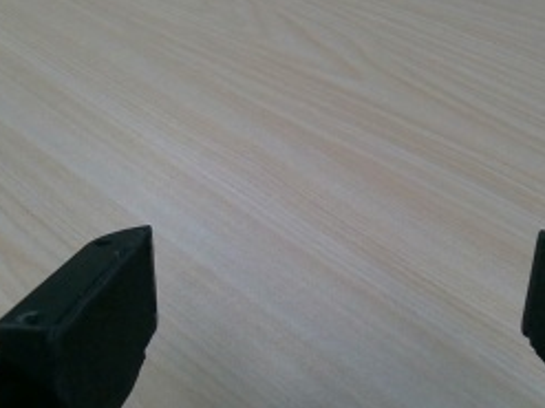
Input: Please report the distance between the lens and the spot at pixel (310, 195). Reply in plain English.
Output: The spot at pixel (310, 195) has a depth from the camera of 18.9 cm.
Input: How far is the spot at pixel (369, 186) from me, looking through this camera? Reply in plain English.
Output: Relative to the camera, the spot at pixel (369, 186) sits at a depth of 19.4 cm.
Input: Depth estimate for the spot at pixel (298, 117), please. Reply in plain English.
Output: From the viewpoint of this photo, the spot at pixel (298, 117) is 21.7 cm away.
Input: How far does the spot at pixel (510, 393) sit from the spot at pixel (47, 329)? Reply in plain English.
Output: The vector from the spot at pixel (47, 329) to the spot at pixel (510, 393) has a length of 13.7 cm.
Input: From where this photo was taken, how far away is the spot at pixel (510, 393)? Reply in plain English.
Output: The spot at pixel (510, 393) sits 14.3 cm from the camera.
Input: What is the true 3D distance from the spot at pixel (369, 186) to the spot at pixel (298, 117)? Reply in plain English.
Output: The direct distance between the spot at pixel (369, 186) and the spot at pixel (298, 117) works out to 4.8 cm.
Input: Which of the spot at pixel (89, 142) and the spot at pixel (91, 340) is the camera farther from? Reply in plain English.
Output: Given the spot at pixel (89, 142) and the spot at pixel (91, 340), the farther one from the lens is the spot at pixel (89, 142).
